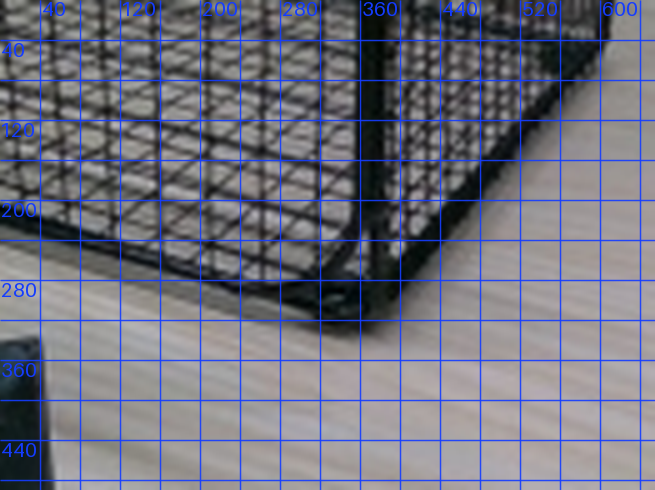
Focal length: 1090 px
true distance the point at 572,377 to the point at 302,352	62mm.
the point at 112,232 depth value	286mm.
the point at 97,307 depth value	262mm.
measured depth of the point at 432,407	235mm.
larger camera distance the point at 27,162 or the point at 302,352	The point at 27,162.
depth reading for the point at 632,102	380mm.
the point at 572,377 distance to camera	246mm.
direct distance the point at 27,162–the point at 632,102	204mm.
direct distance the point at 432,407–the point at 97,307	84mm.
